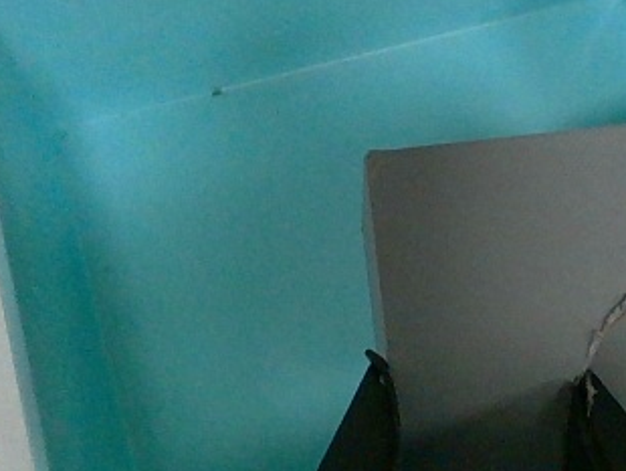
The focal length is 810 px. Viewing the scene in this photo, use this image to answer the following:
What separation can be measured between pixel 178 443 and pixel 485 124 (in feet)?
0.65

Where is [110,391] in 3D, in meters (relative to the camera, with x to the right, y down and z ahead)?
(-0.076, 0.058, 0.314)

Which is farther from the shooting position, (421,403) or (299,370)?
(299,370)

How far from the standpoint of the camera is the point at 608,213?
0.323ft

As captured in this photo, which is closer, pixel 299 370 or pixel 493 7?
pixel 299 370

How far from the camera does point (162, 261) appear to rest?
34.0cm

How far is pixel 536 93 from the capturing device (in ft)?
1.27

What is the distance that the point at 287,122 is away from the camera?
37.2 centimetres

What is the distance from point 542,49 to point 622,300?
0.33 metres

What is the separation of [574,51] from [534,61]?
2.3 centimetres

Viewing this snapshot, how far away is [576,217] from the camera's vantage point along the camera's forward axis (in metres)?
0.10

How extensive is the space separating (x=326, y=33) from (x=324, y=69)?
0.02m

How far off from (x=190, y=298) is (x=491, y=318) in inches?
9.76

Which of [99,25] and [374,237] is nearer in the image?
[374,237]

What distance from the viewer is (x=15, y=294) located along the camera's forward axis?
231 mm

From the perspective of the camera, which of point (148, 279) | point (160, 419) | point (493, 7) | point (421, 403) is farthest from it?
point (493, 7)

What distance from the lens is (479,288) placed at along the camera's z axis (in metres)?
0.10

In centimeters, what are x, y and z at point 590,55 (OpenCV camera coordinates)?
(14.2, -9.2, 39.8)

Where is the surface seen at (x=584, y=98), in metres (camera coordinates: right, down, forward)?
(0.135, -0.068, 0.388)

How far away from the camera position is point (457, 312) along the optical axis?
0.10 meters

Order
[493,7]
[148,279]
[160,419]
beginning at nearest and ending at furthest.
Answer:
[160,419], [148,279], [493,7]

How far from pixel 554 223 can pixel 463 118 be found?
0.950 feet

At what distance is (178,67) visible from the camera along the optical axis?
1.157 feet
